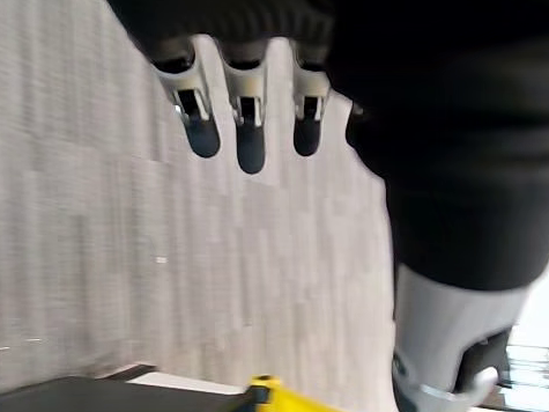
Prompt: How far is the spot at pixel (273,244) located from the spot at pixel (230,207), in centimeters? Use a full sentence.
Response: The real-world distance between the spot at pixel (273,244) and the spot at pixel (230,207) is approximately 24.5cm.

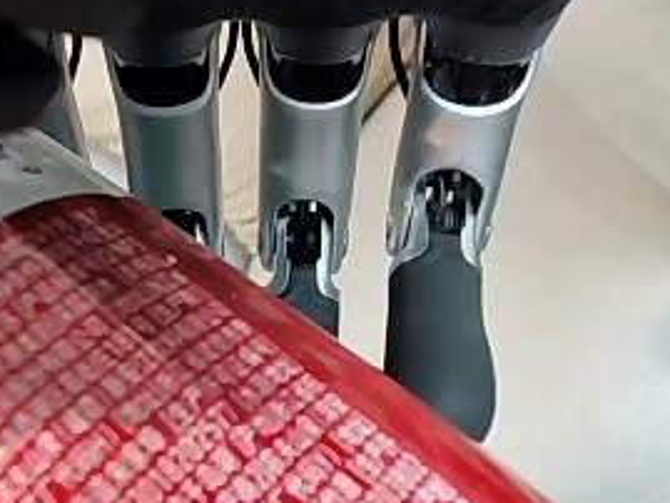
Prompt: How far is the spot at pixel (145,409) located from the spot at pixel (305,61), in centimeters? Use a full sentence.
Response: The real-world distance between the spot at pixel (145,409) and the spot at pixel (305,61) is approximately 6.2cm.

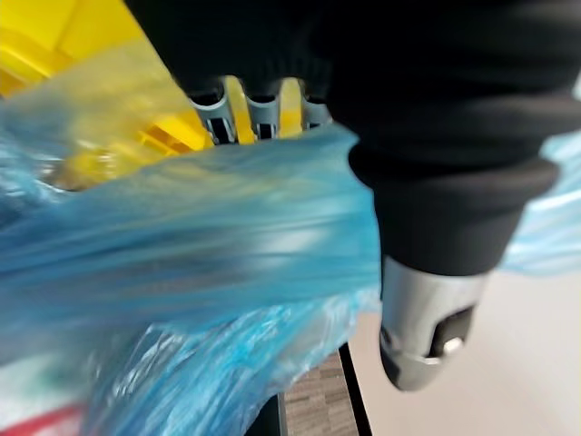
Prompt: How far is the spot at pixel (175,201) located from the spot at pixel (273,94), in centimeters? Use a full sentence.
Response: The real-world distance between the spot at pixel (175,201) and the spot at pixel (273,94) is approximately 7.1cm.

